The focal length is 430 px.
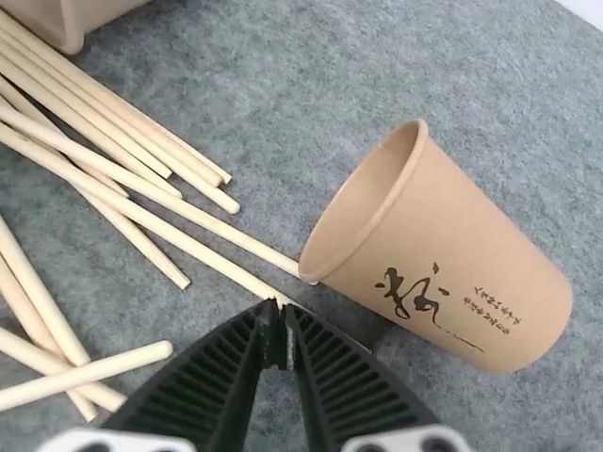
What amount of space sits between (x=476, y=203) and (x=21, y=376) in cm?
14.7

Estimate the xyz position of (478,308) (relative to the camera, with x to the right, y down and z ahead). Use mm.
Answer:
(54, 26, 129)

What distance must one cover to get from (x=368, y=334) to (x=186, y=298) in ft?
0.222

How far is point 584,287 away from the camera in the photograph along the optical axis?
0.629ft

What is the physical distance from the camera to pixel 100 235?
5.91 inches

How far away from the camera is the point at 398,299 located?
0.129m

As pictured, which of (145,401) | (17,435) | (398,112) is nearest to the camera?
(145,401)

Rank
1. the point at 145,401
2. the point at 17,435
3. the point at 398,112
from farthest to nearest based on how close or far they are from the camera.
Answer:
the point at 398,112, the point at 17,435, the point at 145,401

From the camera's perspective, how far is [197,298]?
0.496 feet

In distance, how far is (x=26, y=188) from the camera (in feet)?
0.479

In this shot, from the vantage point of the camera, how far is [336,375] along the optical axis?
93 mm

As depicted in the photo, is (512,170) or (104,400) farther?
(512,170)

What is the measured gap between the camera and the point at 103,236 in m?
0.150

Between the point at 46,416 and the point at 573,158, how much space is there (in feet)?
0.806

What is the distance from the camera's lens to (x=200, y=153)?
0.514 ft

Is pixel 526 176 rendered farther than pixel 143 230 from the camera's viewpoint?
Yes

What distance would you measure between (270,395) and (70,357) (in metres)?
0.066

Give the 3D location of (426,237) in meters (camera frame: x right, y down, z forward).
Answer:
(0.036, 0.005, 0.120)

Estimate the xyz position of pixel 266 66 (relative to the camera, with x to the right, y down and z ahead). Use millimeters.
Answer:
(-13, -64, 178)

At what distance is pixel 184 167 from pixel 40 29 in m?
0.066

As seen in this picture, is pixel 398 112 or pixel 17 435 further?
pixel 398 112

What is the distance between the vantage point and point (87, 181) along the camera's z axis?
0.466 ft
